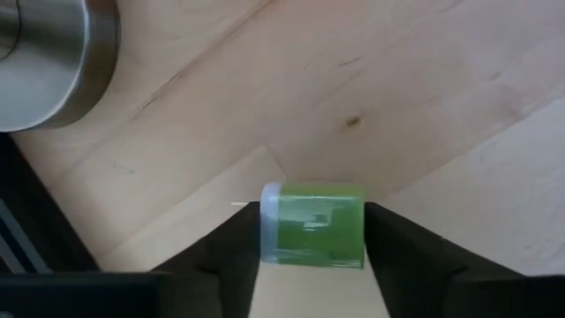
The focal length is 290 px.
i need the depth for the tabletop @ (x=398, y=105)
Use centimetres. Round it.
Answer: 10 cm.
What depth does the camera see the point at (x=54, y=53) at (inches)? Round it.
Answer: 4 in.
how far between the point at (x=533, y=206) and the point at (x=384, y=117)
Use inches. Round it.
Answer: 2 in.
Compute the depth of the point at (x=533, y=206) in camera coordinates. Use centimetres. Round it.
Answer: 9 cm.
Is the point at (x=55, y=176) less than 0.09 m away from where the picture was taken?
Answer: No.
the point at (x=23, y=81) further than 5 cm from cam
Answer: Yes.
